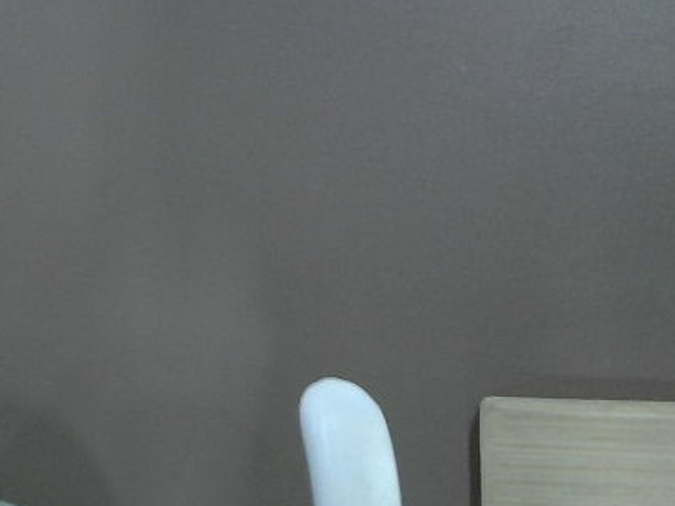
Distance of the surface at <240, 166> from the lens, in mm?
The depth is 302 mm.

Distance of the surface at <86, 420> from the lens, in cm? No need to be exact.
Its depth is about 31 cm.

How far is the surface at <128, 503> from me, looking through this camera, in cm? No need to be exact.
The depth is 30 cm.

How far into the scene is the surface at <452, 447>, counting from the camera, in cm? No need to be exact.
Depth: 28 cm.

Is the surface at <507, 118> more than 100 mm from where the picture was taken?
Yes.

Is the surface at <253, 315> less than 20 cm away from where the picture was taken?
No.

